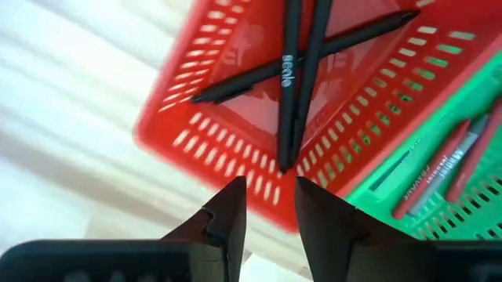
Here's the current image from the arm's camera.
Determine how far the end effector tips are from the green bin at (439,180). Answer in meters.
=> Close to 0.152m.
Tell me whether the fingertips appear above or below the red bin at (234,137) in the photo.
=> The fingertips appear below the red bin at (234,137) in the photo.
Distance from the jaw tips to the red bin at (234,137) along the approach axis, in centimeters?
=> The red bin at (234,137) is 7.5cm ahead.
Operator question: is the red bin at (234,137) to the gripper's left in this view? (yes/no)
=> yes
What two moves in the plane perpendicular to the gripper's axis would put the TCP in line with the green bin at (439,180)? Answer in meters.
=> The gripper should go 0.131m right and 0.036m down.
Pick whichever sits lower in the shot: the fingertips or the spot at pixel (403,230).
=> The spot at pixel (403,230) is lower in the shot.
